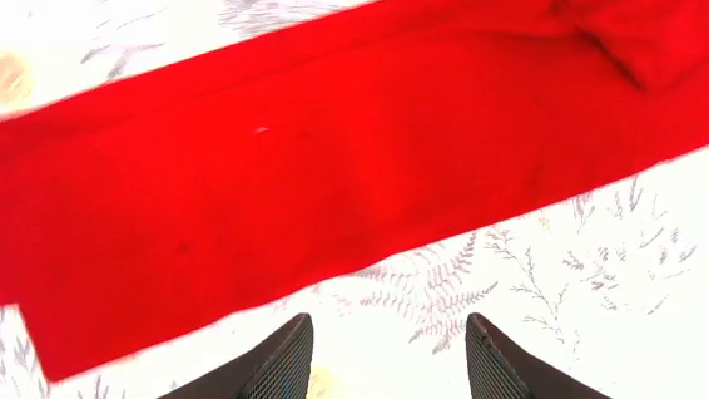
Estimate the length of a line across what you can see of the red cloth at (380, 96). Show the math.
Real size ≈ 16.2 cm
Edge pixels: (350, 10), (431, 241)
Apparent size = √((431 - 350)² + (241 - 10)²) = 245 px
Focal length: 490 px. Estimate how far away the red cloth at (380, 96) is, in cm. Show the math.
Depth = focal length · real size / apparent size = 490 · 16.2 / 245 = 32.4 cm
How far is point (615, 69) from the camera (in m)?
0.33
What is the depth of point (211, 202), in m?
0.32
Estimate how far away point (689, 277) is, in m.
0.36
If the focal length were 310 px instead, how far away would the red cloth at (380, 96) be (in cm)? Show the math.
Depth = focal length · real size / apparent size = 310 · 16.2 / 245 = 20.5 cm
